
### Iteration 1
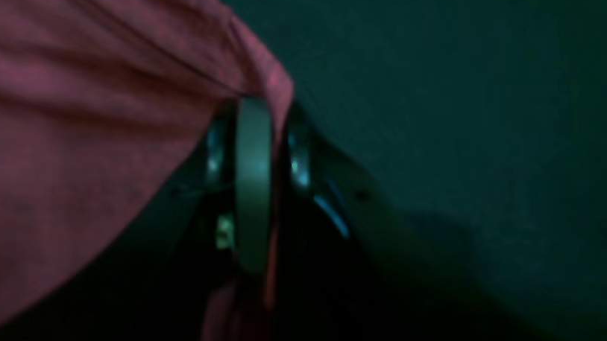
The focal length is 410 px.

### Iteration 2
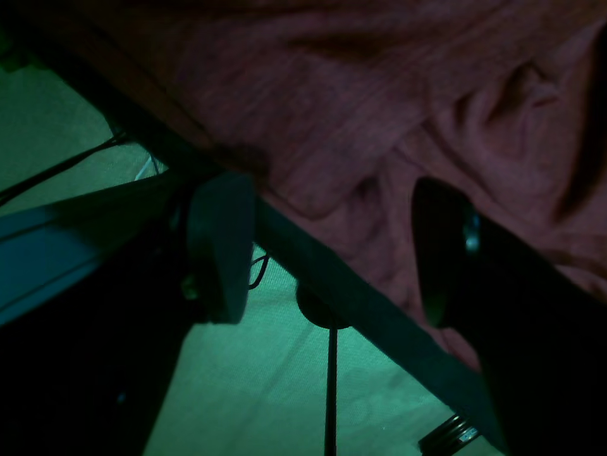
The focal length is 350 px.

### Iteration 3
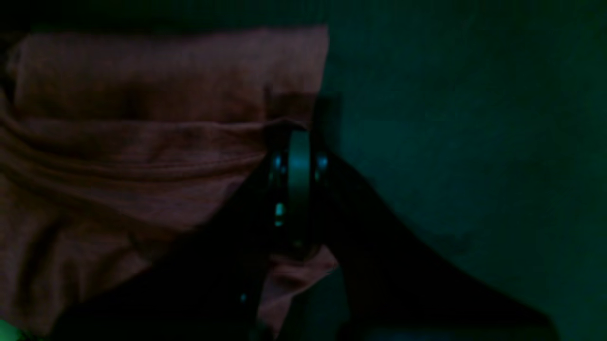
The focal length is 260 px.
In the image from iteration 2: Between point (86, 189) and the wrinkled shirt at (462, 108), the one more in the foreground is the wrinkled shirt at (462, 108).
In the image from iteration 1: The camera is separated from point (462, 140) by 5.7 inches.
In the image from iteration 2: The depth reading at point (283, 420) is 45.2 inches.
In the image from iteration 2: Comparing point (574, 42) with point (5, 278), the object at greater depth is point (5, 278).
